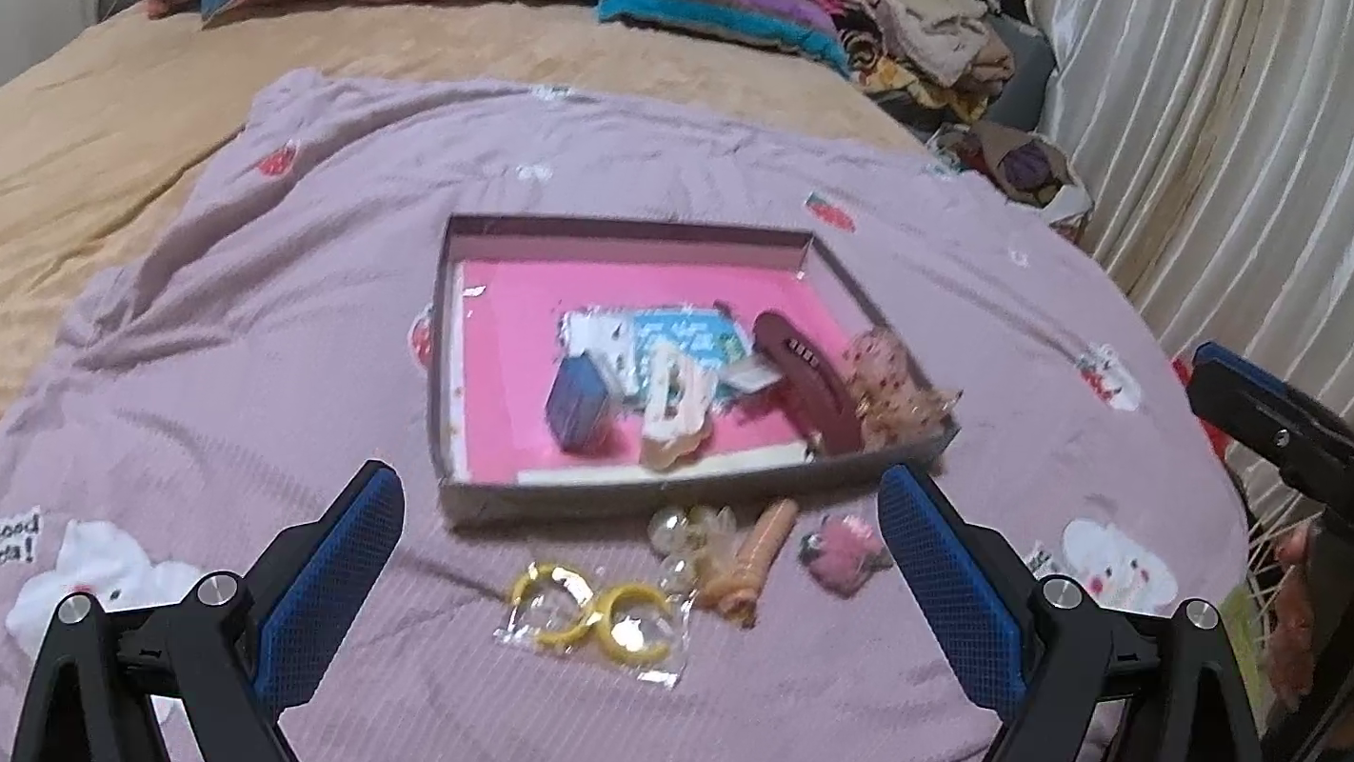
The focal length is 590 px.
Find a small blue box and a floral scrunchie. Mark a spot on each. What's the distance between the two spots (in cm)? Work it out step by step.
Small blue box: at (577, 405), depth: about 28.7 cm
Floral scrunchie: at (892, 382), depth: about 35.1 cm
Offset across the image: about 19.4 cm
Depth offset = 35.1 - 28.7 = 6.4 cm
Total distance = sqrt(offset across the image^2 + depth offset^2) = sqrt(19.4^2 + 6.4^2) = 20.4 cm
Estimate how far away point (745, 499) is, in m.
0.29
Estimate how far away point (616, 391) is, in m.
0.33
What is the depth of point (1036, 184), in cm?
141.7
